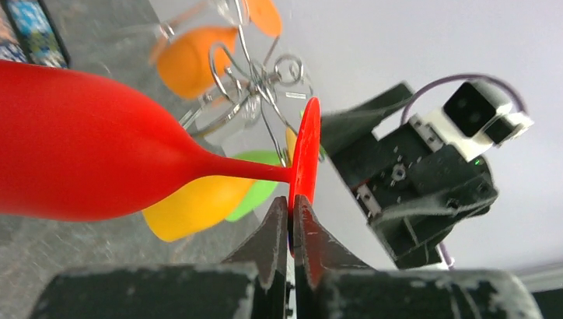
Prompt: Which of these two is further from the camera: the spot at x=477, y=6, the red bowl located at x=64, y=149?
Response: the spot at x=477, y=6

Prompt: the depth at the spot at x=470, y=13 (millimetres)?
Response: 638 millimetres

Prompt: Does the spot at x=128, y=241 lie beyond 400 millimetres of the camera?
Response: yes

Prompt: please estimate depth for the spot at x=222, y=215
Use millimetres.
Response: 360 millimetres

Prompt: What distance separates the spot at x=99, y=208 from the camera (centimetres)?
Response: 15.5 centimetres

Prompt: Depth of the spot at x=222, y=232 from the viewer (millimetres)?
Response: 737 millimetres

